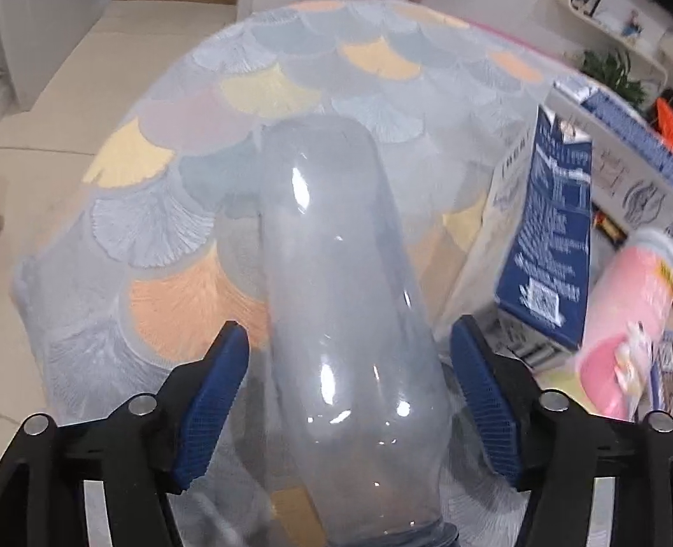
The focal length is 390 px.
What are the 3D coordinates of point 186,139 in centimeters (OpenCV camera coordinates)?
(-7.3, -6.3, 17.1)

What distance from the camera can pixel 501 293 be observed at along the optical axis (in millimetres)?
105

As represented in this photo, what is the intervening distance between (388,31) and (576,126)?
0.523 feet

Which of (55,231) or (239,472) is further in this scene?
(55,231)

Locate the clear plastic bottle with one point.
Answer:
(352, 316)

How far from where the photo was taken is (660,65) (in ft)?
4.675

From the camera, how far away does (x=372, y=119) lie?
8.04 inches

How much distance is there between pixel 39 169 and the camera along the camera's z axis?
2.926 ft

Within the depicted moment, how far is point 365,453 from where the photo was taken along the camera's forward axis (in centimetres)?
10.8

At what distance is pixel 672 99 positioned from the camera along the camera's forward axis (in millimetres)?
1621

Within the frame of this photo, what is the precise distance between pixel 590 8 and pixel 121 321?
6.996 ft

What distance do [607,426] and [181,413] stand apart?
0.299 feet

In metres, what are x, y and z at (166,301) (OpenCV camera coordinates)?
(-0.063, 0.012, 0.136)

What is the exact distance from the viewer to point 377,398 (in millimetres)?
116

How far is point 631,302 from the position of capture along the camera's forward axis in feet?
0.428

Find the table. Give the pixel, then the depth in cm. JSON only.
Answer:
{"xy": [288, 74], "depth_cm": 20.8}

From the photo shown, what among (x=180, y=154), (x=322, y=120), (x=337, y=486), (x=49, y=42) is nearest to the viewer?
(x=337, y=486)

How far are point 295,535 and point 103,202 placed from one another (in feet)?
0.490

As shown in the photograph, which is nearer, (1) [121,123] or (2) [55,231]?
(2) [55,231]
